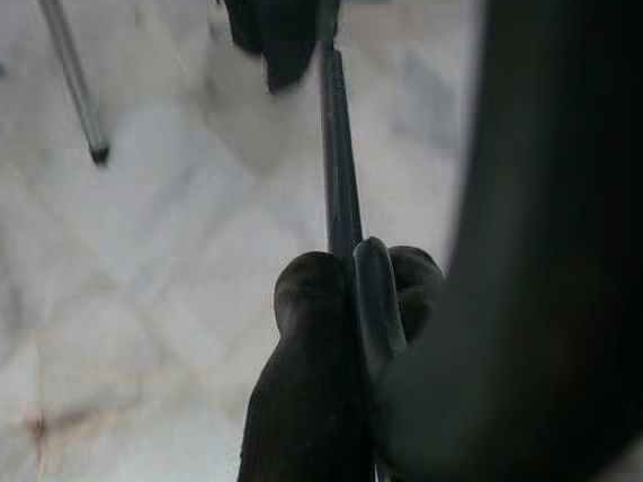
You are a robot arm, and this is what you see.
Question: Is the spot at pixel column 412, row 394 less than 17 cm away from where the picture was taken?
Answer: yep

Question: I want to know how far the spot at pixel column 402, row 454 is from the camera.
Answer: It's about 6.4 cm away.

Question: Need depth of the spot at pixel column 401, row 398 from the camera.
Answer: I'd say 7.0 cm.

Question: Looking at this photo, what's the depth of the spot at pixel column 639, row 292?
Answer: 7.9 cm from the camera.

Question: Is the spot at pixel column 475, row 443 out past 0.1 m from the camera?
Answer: nope

